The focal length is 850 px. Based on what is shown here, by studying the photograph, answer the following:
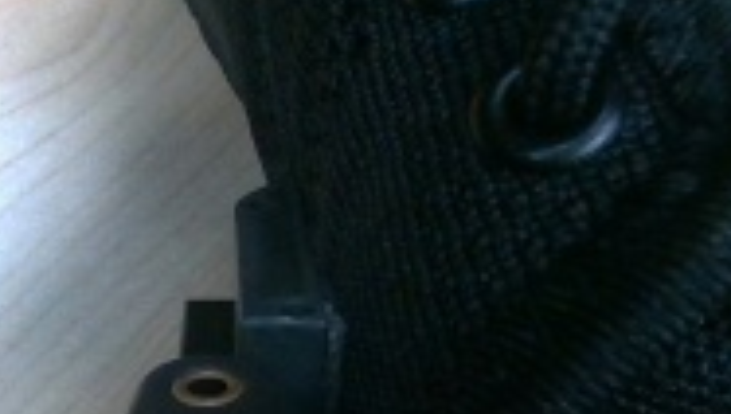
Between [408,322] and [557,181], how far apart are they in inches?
0.71

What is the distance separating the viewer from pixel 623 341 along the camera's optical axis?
0.228 feet

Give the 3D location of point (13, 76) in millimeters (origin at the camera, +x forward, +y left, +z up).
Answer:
(160, 69, 26)

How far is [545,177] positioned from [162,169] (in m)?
0.099

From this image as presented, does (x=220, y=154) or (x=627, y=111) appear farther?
(x=220, y=154)

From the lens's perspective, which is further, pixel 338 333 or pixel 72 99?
pixel 72 99

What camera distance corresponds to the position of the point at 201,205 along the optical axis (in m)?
0.160

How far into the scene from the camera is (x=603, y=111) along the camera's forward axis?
0.079m

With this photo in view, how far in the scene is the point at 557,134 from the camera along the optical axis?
79 mm

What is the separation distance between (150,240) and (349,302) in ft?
0.272

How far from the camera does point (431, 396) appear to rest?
0.246 ft

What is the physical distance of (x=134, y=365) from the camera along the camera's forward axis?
0.153 metres

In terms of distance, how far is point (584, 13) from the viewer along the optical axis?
0.080m

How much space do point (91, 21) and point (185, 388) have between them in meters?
0.110

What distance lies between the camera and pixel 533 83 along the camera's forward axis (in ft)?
0.261

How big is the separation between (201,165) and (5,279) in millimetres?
43

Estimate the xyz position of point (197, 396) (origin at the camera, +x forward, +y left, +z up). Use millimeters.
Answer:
(76, 15, -17)

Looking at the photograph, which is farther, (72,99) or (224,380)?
(72,99)

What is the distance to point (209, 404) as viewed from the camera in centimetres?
7.2

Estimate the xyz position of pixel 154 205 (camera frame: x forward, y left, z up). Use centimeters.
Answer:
(15.9, 4.0, 0.0)
